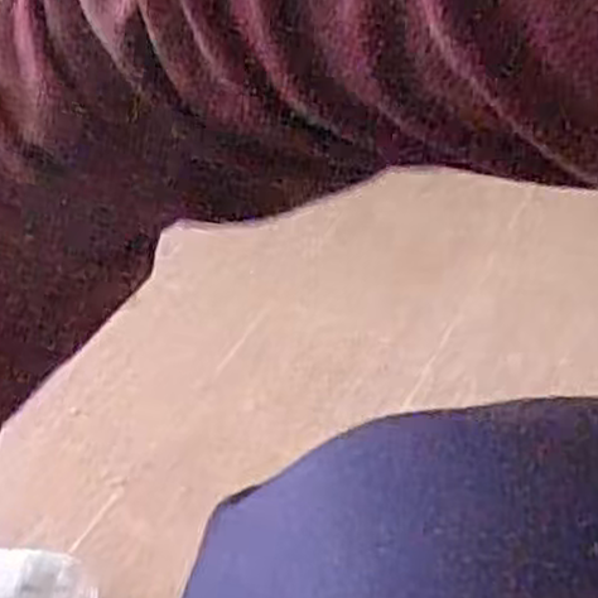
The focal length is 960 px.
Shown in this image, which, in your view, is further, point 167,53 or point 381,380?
point 381,380

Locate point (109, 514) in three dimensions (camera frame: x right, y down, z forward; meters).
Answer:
(-0.132, 0.147, 0.680)

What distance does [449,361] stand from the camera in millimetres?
784

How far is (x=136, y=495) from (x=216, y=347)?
129mm

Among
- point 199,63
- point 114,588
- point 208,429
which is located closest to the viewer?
point 199,63

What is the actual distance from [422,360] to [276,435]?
132mm

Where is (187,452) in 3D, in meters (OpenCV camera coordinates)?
(-0.083, 0.111, 0.722)

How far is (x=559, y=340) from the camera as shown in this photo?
78.5 cm

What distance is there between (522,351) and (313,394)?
167 mm

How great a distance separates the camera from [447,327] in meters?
0.79

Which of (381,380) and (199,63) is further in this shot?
(381,380)

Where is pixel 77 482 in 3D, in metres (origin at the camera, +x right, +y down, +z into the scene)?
(-0.156, 0.127, 0.683)

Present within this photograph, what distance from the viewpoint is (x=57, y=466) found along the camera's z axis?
68.2 centimetres

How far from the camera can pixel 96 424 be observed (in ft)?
2.33

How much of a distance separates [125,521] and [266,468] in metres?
0.11

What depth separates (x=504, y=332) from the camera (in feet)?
2.58

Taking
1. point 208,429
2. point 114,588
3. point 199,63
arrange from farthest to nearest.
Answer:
point 208,429
point 114,588
point 199,63

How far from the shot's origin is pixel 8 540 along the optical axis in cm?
65.8

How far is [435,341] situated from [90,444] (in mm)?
280

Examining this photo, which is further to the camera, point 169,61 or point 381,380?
point 381,380

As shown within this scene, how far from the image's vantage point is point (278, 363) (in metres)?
0.77

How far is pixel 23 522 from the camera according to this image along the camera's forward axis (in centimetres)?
66.4

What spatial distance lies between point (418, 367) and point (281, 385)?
0.356 ft
